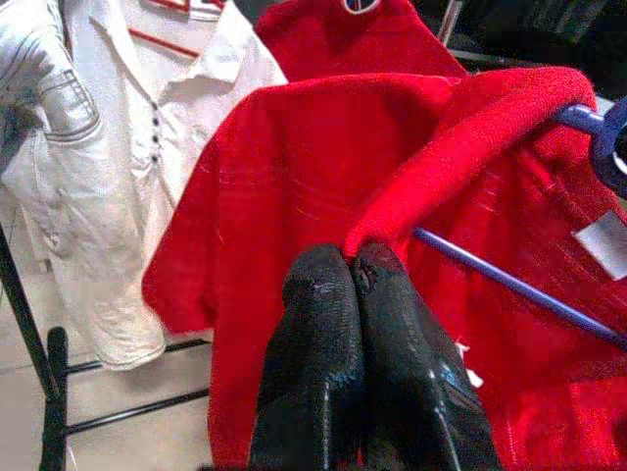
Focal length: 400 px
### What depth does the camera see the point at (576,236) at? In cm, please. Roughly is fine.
~15 centimeters

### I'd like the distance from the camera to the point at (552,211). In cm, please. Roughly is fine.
~15 centimeters

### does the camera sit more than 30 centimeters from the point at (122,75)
Yes

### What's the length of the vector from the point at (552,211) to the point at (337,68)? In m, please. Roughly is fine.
~0.54 meters

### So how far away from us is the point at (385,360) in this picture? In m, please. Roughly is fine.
~0.06 meters

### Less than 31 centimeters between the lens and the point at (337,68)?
No

